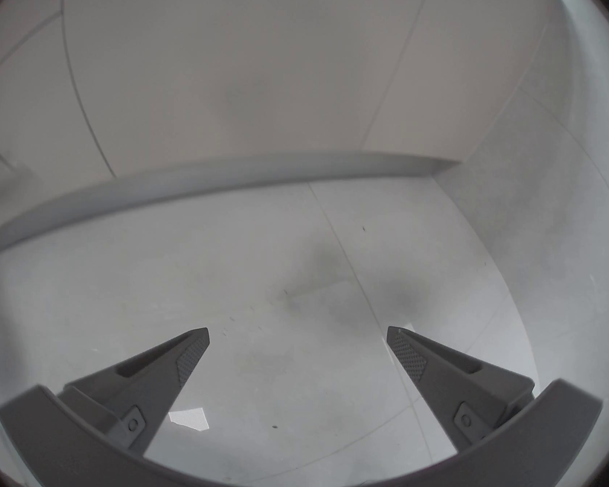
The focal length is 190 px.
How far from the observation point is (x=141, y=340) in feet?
0.587

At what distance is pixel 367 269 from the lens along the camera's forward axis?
12.35 inches

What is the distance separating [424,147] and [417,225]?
17.5 cm

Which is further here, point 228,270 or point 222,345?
point 228,270

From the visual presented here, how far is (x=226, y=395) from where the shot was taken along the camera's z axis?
0.177 metres

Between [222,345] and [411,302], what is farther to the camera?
[411,302]

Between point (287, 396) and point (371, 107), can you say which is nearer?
point (287, 396)

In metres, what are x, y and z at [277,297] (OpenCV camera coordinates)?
(-0.037, 0.075, 0.257)

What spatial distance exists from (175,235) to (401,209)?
47.4 cm

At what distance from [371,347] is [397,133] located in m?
0.355

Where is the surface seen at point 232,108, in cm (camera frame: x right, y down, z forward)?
(-8.2, -15.6, 17.9)

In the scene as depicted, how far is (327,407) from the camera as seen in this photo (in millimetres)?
193

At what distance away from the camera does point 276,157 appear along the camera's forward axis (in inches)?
12.61

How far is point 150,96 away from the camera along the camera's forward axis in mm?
126

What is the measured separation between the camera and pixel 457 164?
0.460 metres

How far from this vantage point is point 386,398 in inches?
8.19

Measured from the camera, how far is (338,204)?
38.0cm

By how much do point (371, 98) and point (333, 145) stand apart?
9.2cm

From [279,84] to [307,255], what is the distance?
24.0 centimetres

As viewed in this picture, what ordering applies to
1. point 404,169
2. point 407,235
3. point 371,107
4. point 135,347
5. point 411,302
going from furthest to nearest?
point 404,169, point 407,235, point 411,302, point 371,107, point 135,347

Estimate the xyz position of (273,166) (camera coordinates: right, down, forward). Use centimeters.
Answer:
(-5.7, -14.5, 33.8)

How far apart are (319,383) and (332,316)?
9.3cm

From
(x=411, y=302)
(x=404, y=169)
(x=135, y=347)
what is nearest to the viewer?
(x=135, y=347)
